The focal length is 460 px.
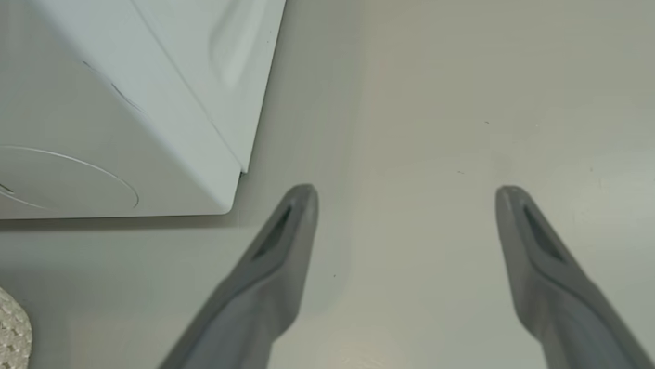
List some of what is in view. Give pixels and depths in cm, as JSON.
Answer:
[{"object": "white washing machine", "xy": [26, 10], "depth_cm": 22.6}]

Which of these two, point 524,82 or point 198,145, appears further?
point 524,82

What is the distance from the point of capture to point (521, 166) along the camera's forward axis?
15.96 inches

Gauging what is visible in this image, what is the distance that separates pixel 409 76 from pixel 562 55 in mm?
173

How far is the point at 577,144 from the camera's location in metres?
0.407

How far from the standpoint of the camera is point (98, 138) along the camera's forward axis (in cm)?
31.4

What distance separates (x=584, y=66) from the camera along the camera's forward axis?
0.463 metres

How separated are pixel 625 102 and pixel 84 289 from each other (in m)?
0.547

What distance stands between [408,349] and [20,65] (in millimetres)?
301

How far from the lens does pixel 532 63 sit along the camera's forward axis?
480 millimetres

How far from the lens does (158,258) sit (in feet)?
1.413

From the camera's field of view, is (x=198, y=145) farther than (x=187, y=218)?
No

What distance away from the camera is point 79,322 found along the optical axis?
0.411 meters

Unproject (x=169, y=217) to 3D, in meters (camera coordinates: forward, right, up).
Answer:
(0.454, -0.153, -0.033)

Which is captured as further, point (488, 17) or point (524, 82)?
point (488, 17)

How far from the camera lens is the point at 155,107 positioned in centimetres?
30.6

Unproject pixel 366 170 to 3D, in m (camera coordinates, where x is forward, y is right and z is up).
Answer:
(0.442, 0.036, 0.013)

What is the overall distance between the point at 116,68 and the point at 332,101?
0.268 m
